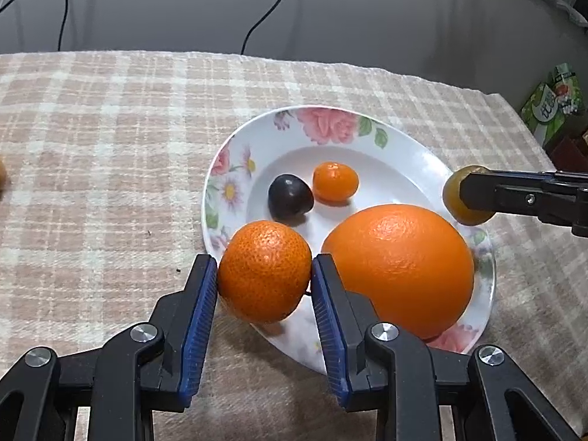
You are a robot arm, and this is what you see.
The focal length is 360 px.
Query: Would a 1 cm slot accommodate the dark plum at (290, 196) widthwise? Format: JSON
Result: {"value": false}
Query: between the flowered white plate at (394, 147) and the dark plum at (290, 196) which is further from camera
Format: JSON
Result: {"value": "flowered white plate"}
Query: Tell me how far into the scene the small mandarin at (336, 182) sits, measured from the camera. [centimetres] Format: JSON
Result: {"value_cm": 21.3}
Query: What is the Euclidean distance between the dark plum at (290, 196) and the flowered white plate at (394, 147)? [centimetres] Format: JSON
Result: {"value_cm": 9.6}
